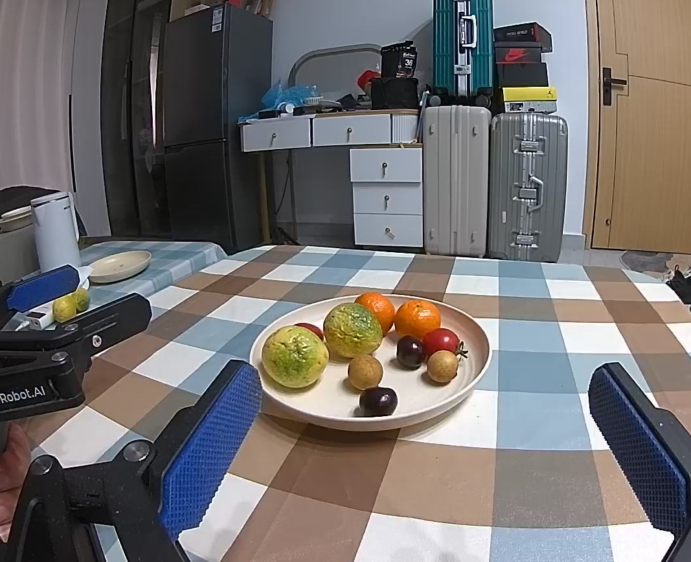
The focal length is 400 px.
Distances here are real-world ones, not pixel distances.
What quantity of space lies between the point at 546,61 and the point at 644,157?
83.0 cm

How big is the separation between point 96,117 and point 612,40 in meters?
3.56

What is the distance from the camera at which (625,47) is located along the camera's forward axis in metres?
1.57

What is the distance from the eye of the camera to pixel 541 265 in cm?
54.2

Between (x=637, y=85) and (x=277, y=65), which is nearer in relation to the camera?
(x=637, y=85)

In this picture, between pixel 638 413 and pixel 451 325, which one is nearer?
pixel 638 413

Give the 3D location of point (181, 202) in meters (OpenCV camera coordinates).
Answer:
(-1.039, -0.460, 2.290)

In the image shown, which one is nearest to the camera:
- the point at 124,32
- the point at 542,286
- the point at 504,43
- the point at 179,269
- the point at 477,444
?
the point at 477,444

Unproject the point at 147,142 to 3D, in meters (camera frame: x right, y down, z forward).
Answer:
(-1.364, -0.873, 2.303)

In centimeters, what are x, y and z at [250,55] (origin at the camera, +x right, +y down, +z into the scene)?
(-62.5, -130.3, 204.6)

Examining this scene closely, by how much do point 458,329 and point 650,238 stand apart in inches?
93.72

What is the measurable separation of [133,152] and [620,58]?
3.17 metres

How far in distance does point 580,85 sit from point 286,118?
1646mm

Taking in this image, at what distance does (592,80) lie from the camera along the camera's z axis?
5.662 feet

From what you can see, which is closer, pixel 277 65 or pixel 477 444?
pixel 477 444

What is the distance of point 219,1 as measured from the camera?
2.07 metres

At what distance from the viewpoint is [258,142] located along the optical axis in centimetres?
194.9

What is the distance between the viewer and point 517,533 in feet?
0.55

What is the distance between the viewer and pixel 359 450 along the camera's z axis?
247 millimetres

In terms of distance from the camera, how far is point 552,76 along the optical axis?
1.80m

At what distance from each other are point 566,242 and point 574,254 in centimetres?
13.5

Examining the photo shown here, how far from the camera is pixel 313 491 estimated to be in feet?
0.71

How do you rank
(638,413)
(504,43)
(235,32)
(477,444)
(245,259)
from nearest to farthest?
(638,413), (477,444), (245,259), (504,43), (235,32)
